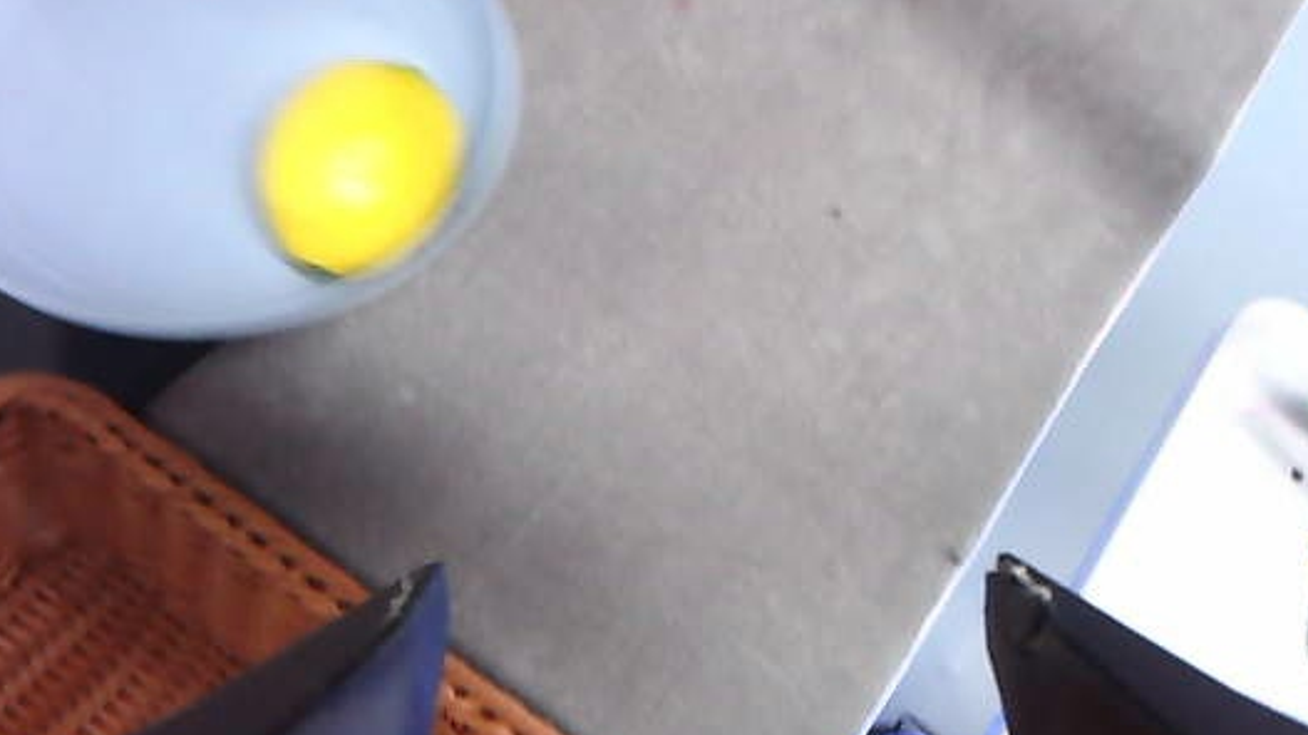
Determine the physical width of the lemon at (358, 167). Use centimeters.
8.4 cm
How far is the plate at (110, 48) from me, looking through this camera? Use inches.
18.4 in
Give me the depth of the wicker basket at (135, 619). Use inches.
14.9 in
